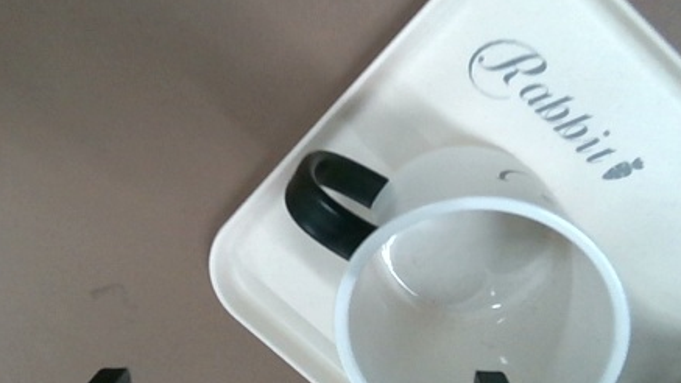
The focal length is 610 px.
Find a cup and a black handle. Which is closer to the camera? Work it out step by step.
Cup: pixel (468, 279), depth ≈ 28.3 cm
Black handle: pixel (326, 221), depth ≈ 20.9 cm
Compare the depths: 20.9 < 28.3
Answer: black handle
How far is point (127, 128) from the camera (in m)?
0.28
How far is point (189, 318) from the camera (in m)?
0.31
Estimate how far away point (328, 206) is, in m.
0.21
